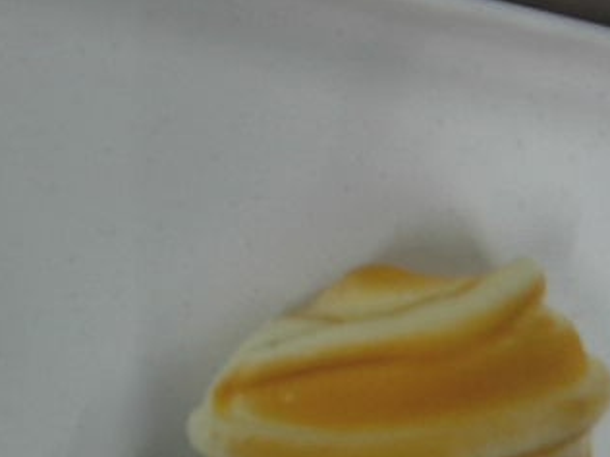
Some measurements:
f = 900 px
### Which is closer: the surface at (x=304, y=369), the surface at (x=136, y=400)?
surface at (x=304, y=369)

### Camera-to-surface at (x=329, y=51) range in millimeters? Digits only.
145

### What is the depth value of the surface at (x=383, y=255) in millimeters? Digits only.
155

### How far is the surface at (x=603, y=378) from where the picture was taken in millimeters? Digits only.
138

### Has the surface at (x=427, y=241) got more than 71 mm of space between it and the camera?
yes

